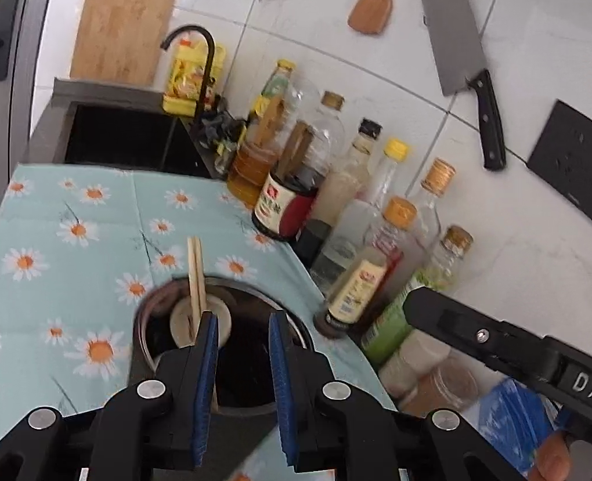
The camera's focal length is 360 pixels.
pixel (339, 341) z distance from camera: 0.468 m.
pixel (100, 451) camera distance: 0.053 m.
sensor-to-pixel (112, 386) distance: 0.284 m.
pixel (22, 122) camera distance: 0.814 m.
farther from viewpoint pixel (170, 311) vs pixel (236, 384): Pixel (236, 384).
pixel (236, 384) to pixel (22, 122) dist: 1.077 m.
